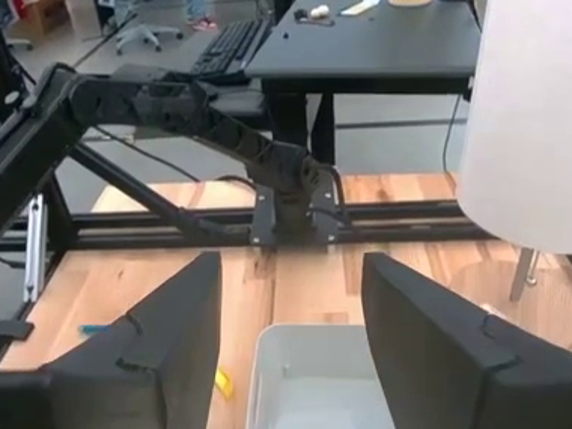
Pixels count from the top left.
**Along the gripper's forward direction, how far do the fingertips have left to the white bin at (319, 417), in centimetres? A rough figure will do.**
29 cm

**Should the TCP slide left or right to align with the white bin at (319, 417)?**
right

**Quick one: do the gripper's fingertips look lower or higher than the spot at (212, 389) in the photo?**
higher

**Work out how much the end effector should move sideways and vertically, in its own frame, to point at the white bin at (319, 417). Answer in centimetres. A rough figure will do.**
6 cm right / 33 cm down

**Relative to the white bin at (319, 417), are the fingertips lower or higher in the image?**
higher

